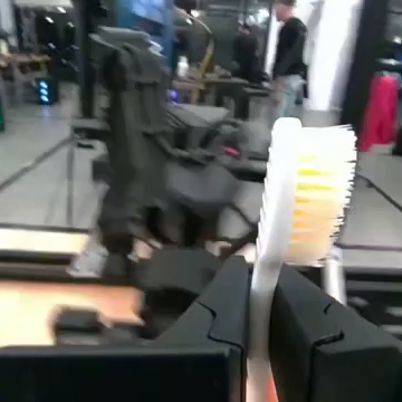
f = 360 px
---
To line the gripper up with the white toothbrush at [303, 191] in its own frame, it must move 3 centimetres up.
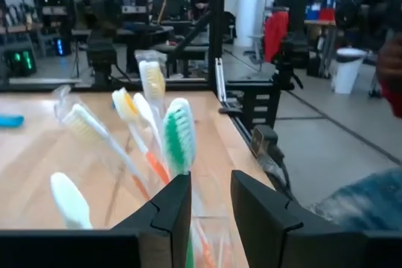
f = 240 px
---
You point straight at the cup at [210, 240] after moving 1 centimetre right and 14 centimetres down.
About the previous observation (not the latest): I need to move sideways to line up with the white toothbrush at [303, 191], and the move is 1 centimetre right.
